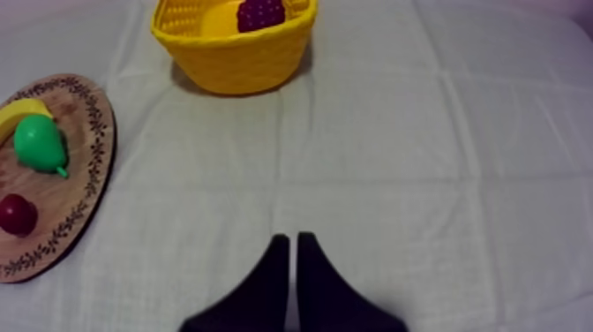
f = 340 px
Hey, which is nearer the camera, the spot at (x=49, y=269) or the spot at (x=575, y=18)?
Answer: the spot at (x=49, y=269)
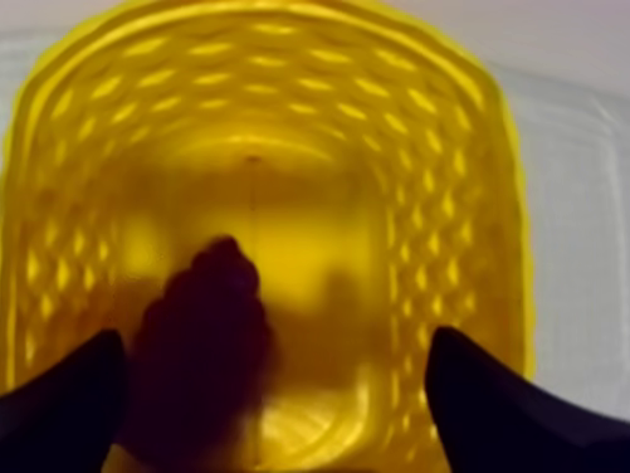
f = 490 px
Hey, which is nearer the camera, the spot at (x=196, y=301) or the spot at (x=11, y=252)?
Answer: the spot at (x=11, y=252)
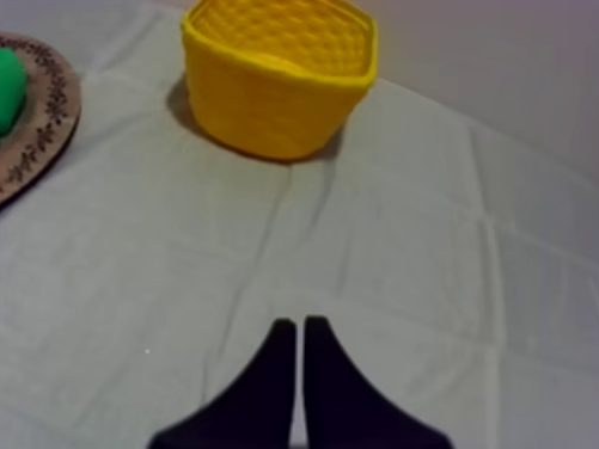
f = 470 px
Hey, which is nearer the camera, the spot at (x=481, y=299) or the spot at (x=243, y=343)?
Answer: the spot at (x=243, y=343)
